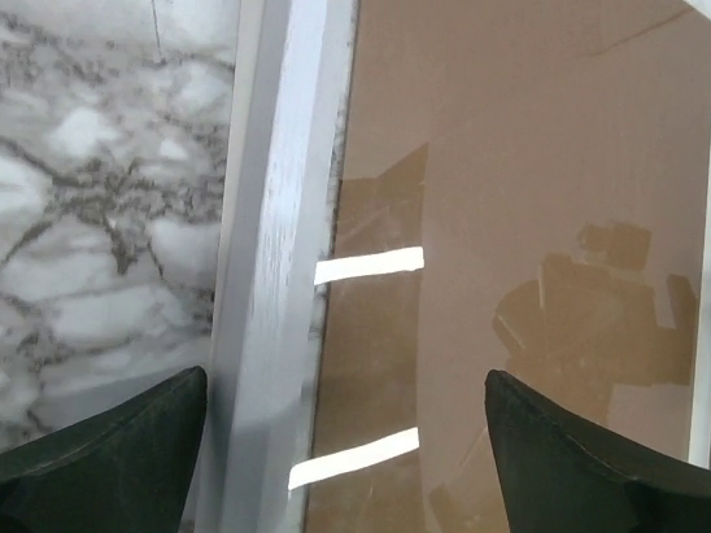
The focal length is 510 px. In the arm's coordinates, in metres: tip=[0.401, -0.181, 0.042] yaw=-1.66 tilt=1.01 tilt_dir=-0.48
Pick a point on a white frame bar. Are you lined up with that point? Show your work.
White frame bar: pixel (292, 71)
Where the gripper would land if it went straight down: (307, 375)
Error right in the image ≈ -0.011 m
Error up in the image ≈ 0.095 m
Image right, in the arm's axes = (cos(yaw), sin(yaw)) = (cos(-1.66), sin(-1.66)) = (-0.089, -0.996)
Image up, in the arm's axes = (-sin(yaw), cos(yaw)) = (0.996, -0.089)
Move = error right * image right + error up * image up = -0.011 * (-0.089, -0.996) + 0.095 * (0.996, -0.089) = (0.096, 0.003) m
Goal = tip + move = (0.401, -0.181) + (0.096, 0.003) = (0.497, -0.178) m
Length of the move = sqrt(0.096^2 + 0.003^2) = 0.096 m
Lined up (within 0.02 m)? 0.096 >= 0.02, so no
